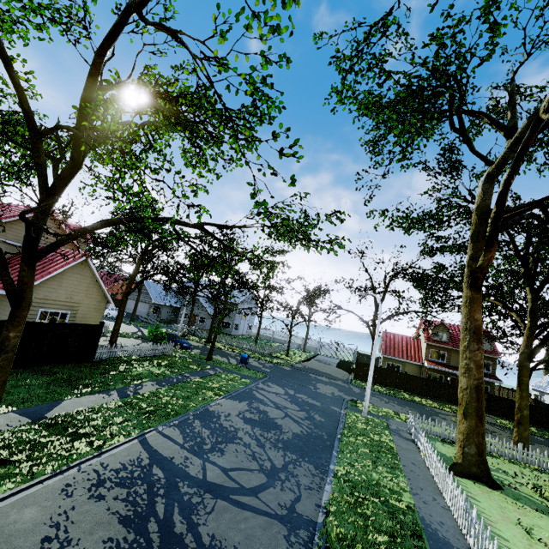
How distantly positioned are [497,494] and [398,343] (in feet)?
99.6

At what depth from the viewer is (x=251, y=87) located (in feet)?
17.0

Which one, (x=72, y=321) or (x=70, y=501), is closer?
(x=70, y=501)

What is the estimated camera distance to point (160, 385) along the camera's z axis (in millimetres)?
15922

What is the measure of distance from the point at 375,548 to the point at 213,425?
773 centimetres

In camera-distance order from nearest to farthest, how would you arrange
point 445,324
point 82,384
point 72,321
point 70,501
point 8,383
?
1. point 70,501
2. point 8,383
3. point 82,384
4. point 72,321
5. point 445,324

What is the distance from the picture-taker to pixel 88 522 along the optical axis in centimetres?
616

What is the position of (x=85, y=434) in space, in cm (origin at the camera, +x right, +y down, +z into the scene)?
(-641, 542, 930)

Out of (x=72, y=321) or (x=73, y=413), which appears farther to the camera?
(x=72, y=321)

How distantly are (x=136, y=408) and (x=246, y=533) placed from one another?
304 inches

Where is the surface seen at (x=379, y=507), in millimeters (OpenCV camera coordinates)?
(3371, 7470, 8805)

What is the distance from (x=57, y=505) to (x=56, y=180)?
8164 millimetres

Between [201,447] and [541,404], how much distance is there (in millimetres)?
44312

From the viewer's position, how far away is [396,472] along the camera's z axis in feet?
37.9

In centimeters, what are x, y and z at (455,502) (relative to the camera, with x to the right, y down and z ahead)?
(611, 767, 925)

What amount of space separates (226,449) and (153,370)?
1012cm

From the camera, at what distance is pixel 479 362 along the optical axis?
535 inches

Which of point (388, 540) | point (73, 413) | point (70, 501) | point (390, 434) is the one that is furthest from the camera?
point (390, 434)

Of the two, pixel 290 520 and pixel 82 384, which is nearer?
pixel 290 520

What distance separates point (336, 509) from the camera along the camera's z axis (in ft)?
27.5

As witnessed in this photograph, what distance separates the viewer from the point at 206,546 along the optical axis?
244 inches

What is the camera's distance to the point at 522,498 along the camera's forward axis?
448 inches

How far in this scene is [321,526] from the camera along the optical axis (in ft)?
25.2
